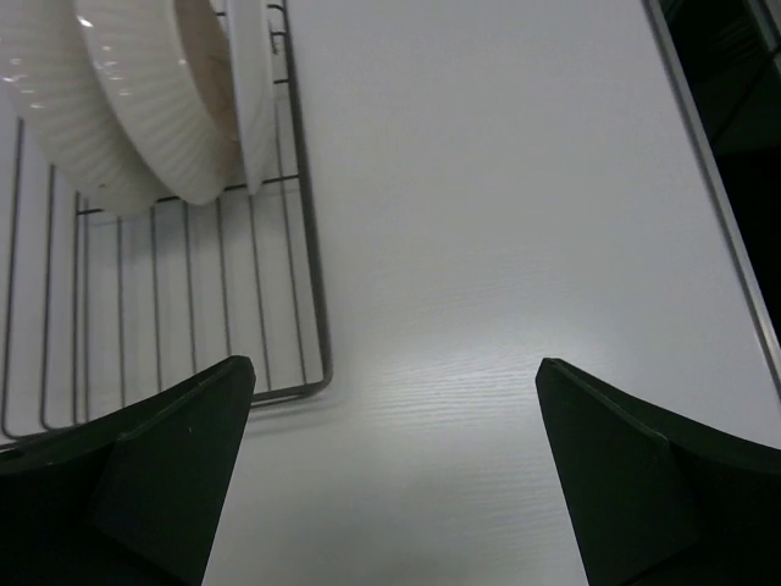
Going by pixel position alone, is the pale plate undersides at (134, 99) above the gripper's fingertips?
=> yes
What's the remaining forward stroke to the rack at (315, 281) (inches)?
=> roughly 8.2 in
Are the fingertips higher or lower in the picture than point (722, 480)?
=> higher
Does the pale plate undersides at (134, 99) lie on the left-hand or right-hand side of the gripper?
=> left
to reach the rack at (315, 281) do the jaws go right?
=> no
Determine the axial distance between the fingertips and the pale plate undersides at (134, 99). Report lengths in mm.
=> roughly 202 mm
